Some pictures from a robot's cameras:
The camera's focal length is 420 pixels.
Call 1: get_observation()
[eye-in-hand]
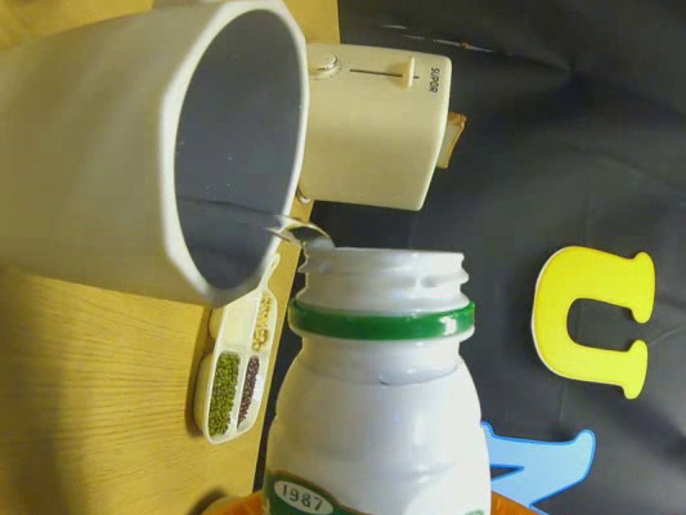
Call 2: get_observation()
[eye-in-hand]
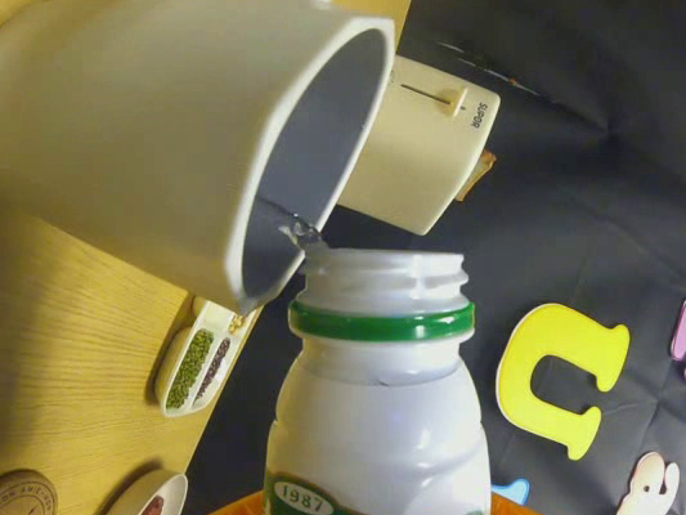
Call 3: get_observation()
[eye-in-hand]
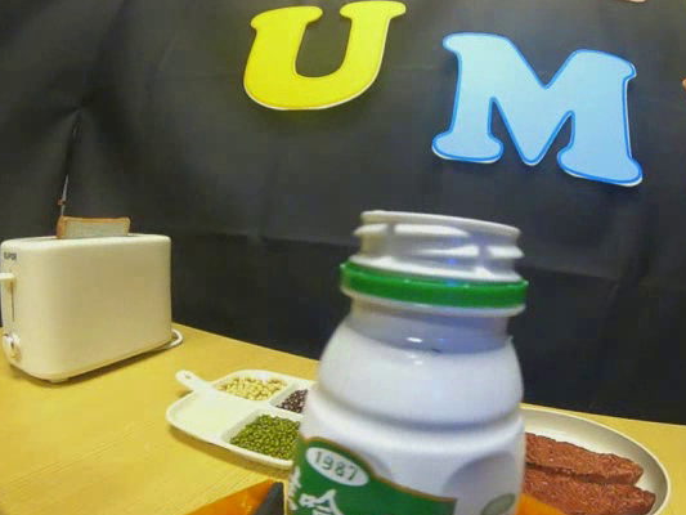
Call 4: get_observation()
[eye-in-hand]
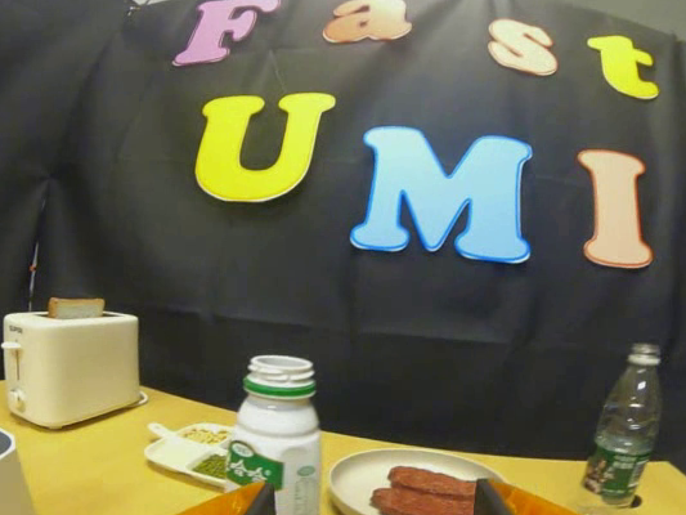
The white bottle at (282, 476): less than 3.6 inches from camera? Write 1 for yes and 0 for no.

0

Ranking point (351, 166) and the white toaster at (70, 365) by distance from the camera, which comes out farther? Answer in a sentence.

Point (351, 166) lies farther out.

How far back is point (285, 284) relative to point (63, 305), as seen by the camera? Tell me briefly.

13.1 inches more distance.

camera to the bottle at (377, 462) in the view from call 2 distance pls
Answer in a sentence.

The bottle at (377, 462) in the view from call 2 sits about 2.9 inches away.

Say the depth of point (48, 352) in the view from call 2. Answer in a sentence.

I'd say 7.2 inches.

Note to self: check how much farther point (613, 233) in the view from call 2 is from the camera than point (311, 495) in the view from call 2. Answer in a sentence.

The gap is 34.1 inches.

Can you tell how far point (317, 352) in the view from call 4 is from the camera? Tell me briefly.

32.1 inches from the camera.

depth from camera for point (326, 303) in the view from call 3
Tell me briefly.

About 28.8 inches from the camera.

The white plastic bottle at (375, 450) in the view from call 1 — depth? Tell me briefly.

2.9 inches from the camera.

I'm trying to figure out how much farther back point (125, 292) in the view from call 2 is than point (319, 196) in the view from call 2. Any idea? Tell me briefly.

Close to 4.0 inches.

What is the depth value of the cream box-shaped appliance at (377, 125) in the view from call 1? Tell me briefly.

Somewhere near 18.2 inches.

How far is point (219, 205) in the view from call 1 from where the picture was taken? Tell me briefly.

Somewhere near 5.4 inches.

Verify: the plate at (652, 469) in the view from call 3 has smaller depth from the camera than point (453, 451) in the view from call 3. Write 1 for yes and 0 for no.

0

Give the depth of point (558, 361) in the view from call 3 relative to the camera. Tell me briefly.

Around 23.3 inches.

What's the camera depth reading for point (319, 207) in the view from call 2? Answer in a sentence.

That's 5.9 inches.

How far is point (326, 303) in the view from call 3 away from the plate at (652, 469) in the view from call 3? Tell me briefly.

Estimated: 23.0 inches.

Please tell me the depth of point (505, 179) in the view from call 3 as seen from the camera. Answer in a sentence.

Point (505, 179) in the view from call 3 sits about 25.2 inches away.

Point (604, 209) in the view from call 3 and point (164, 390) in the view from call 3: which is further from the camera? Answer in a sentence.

Point (604, 209) in the view from call 3 is the more distant one.

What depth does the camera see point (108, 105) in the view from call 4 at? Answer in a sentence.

Its depth is about 46.0 inches.

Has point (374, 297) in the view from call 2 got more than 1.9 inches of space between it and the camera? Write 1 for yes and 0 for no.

1

